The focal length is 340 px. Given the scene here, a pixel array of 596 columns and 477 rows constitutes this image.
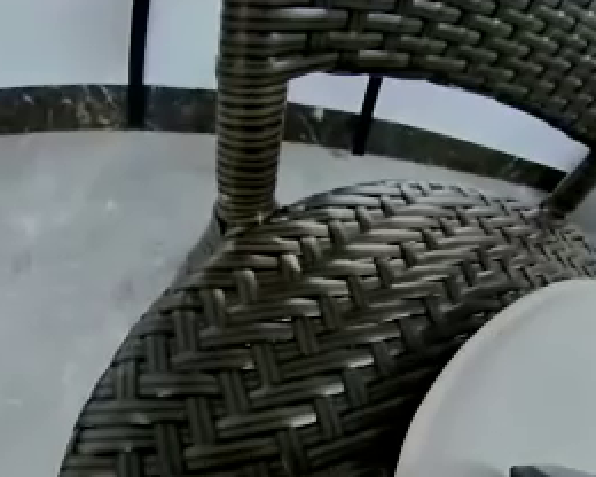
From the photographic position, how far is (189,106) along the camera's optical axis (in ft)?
1.96

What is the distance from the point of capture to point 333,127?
0.66m

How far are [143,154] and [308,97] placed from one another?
0.28 m

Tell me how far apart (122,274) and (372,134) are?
19.11 inches

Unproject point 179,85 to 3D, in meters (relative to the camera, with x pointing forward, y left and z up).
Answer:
(0.566, 0.192, 0.236)

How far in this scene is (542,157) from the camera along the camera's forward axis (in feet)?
2.46

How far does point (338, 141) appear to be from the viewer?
2.240 ft

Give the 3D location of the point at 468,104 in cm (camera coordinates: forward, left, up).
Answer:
(62.3, -31.5, 28.1)

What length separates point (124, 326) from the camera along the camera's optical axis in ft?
1.54

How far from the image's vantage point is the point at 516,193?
82.7 centimetres

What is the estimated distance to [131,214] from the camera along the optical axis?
1.792 feet

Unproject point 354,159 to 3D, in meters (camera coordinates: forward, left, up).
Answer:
(0.702, -0.106, 0.160)

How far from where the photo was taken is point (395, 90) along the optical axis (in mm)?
589

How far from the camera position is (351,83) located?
568 millimetres
